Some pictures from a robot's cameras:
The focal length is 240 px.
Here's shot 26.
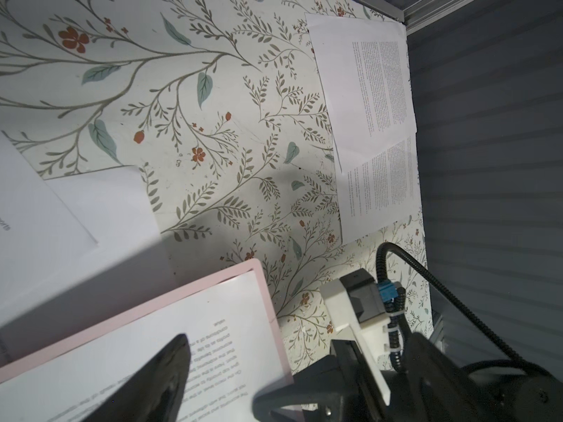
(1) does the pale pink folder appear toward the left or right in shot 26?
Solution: left
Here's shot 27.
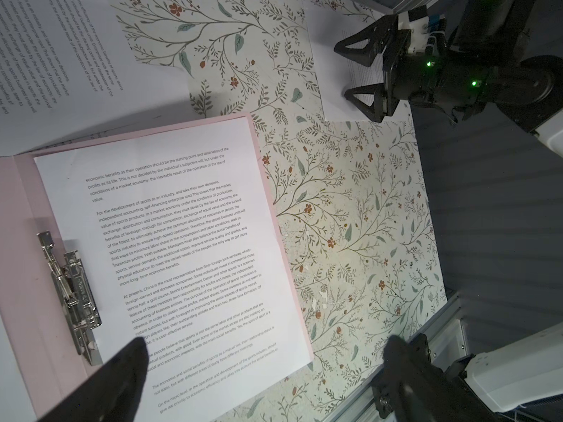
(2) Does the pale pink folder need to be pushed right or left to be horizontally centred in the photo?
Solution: right
